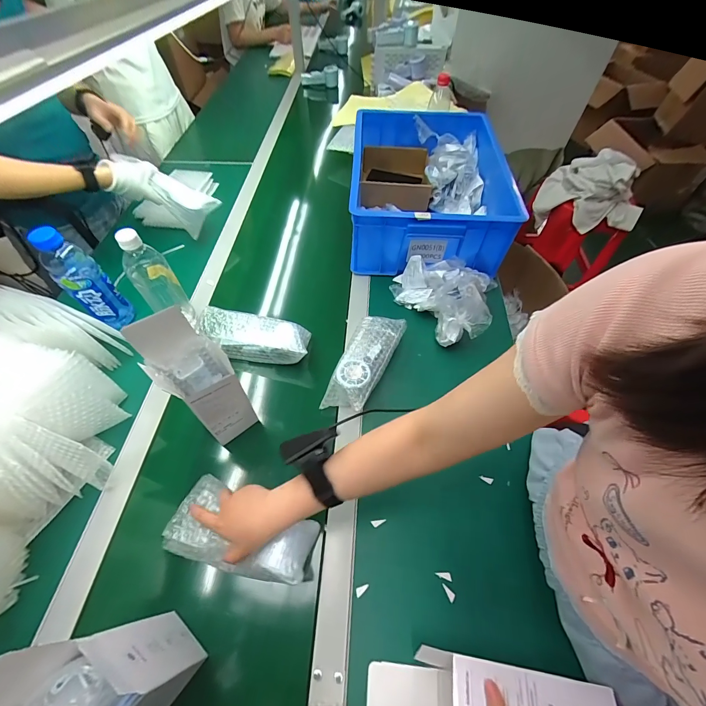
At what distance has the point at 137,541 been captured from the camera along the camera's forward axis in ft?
2.279

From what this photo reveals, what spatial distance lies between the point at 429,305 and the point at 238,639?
81.7cm

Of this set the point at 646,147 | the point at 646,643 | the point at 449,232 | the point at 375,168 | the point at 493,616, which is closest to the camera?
the point at 646,643

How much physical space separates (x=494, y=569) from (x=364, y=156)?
3.305 ft

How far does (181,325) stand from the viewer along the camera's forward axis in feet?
1.376

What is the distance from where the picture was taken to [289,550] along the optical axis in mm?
407

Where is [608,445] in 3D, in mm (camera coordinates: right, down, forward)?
(169, 61, 219)

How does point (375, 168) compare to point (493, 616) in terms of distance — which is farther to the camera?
point (375, 168)

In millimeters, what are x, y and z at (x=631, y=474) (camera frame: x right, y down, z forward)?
(175, 76, 208)

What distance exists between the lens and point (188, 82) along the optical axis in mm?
1998

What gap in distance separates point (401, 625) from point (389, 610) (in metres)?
0.020

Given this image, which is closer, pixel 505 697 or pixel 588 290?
pixel 588 290

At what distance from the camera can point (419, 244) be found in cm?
69.4

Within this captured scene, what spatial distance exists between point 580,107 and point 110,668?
7.243 ft

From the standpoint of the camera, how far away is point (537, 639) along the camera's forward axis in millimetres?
401

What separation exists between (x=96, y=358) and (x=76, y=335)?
62mm

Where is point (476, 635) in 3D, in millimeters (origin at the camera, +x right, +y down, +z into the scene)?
(154, 350, 411)

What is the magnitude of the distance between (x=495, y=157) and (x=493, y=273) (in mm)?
343

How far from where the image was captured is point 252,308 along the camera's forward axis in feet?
7.866

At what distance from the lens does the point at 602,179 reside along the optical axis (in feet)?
3.735

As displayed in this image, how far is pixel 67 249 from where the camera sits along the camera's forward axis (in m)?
0.554

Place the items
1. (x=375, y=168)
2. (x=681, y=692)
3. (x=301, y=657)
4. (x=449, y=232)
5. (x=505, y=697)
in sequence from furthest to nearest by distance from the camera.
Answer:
(x=375, y=168)
(x=301, y=657)
(x=449, y=232)
(x=505, y=697)
(x=681, y=692)

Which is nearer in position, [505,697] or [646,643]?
[646,643]
